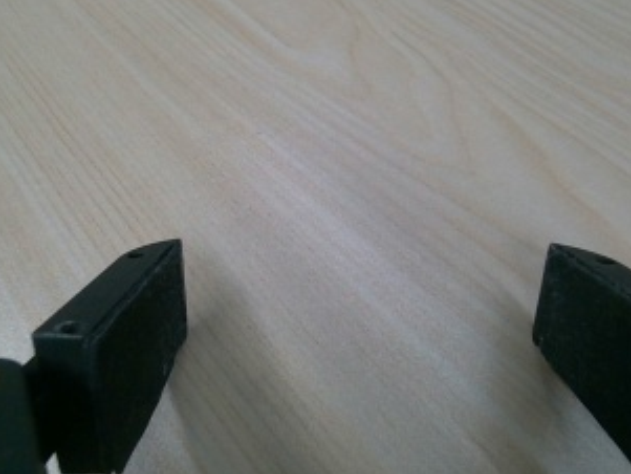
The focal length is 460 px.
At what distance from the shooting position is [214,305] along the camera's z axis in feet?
0.355

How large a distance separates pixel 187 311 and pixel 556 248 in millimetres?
80

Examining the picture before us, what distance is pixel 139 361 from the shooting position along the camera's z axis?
0.231ft

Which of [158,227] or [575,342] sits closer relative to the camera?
[575,342]

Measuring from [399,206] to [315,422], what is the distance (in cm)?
5.8

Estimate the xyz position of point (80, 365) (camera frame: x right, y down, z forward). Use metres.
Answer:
(-0.030, 0.016, 0.058)

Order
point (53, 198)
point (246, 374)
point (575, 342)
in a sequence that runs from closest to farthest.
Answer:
point (575, 342), point (246, 374), point (53, 198)

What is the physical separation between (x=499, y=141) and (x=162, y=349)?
0.350 feet

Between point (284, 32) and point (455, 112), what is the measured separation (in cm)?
6.4

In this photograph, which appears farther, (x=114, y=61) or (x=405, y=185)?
(x=114, y=61)

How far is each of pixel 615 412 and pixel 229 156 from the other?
104 millimetres

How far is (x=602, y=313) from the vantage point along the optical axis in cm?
7.2

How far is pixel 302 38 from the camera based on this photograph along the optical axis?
0.496 ft

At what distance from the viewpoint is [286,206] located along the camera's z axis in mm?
121

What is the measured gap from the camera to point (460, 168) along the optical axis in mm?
127

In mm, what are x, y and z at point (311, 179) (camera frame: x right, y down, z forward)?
(-1, -16, 125)

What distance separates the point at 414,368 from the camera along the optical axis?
0.333 feet

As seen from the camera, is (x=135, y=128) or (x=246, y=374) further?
(x=135, y=128)

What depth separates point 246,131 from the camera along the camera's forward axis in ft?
0.435

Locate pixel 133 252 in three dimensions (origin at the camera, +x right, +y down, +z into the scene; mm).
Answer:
(-33, 3, 82)

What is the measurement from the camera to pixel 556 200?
0.402 feet

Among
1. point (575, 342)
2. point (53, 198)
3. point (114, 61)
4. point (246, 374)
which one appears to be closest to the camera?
point (575, 342)
